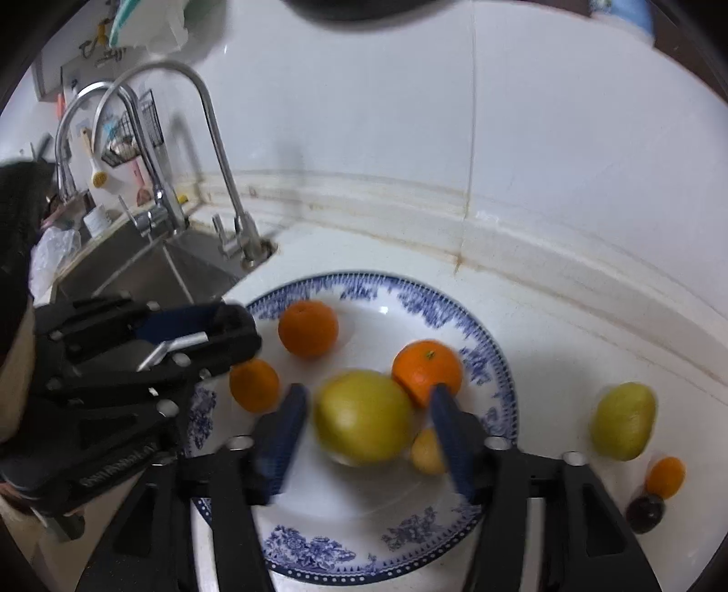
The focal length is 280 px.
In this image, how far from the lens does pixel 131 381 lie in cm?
7.2

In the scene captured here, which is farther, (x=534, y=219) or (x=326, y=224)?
(x=326, y=224)

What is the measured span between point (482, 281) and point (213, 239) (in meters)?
0.375

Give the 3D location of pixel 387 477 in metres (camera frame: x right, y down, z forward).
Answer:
(0.010, 0.087, 0.131)

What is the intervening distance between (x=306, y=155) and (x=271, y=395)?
26.8 cm

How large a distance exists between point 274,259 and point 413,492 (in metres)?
0.256

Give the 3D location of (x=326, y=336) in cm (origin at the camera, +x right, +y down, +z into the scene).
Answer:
(-2.6, 1.5, 17.7)

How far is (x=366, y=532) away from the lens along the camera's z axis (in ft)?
0.355

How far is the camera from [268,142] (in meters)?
0.300

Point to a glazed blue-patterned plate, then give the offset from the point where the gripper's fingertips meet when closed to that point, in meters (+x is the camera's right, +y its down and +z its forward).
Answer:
(489, 360), offset (0.077, -0.006, 0.037)

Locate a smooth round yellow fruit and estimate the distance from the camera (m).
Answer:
(364,417), 0.101 m

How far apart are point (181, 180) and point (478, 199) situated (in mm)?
634

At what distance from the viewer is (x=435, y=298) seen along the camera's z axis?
0.207m

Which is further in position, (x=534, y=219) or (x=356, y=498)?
(x=534, y=219)

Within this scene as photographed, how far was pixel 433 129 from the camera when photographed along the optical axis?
0.196 meters

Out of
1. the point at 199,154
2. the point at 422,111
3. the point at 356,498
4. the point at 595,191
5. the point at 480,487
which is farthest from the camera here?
the point at 199,154

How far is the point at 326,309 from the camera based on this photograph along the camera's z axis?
18.3cm

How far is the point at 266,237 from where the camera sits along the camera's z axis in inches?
12.84

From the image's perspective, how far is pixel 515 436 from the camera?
0.421 ft
